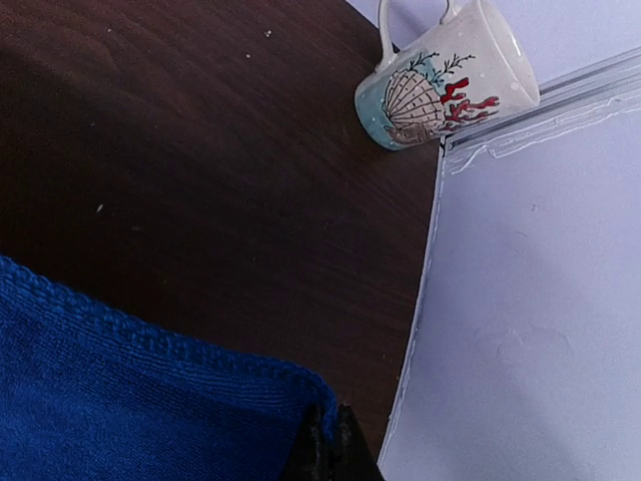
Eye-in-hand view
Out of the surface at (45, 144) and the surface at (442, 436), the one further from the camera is the surface at (442, 436).
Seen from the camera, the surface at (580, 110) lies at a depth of twenty-nine centimetres.
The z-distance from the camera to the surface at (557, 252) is twenty-seven centimetres.
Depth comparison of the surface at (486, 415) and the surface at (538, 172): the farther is the surface at (538, 172).
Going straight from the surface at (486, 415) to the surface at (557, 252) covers sixteen centimetres.
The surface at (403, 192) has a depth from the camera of thirty centimetres.
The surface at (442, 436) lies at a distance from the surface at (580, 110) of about thirty-eight centimetres.
